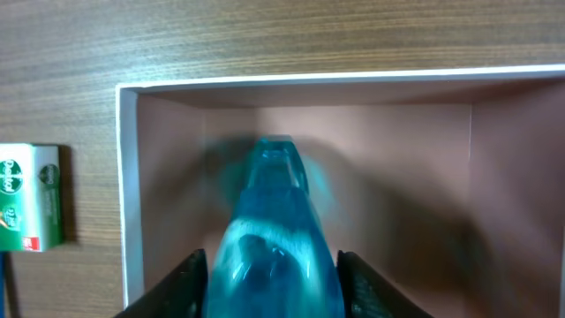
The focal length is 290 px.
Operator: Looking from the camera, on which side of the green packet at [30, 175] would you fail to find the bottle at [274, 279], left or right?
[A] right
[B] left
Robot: [B]
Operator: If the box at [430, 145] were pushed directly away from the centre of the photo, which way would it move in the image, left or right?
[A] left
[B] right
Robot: [B]
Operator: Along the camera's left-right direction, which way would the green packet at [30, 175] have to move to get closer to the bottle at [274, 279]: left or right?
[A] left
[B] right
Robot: [B]
